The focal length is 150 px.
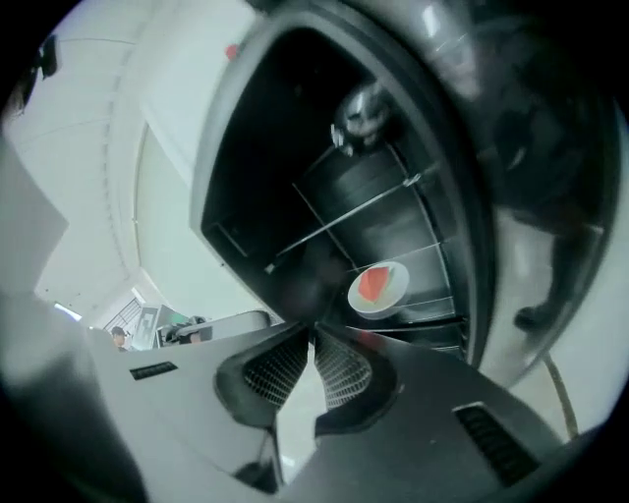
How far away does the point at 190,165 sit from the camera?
64.4cm

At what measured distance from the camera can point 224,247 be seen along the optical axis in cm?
29.8

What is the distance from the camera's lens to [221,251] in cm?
29.2

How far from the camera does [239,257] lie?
12.42 inches

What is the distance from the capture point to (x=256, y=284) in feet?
1.073
